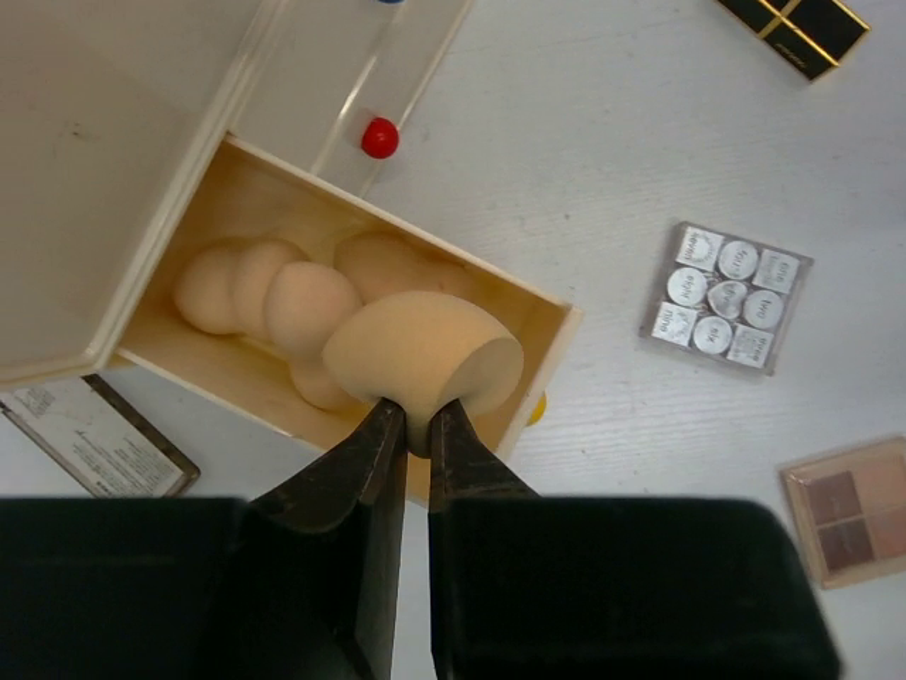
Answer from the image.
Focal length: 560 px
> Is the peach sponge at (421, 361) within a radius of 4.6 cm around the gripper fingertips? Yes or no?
yes
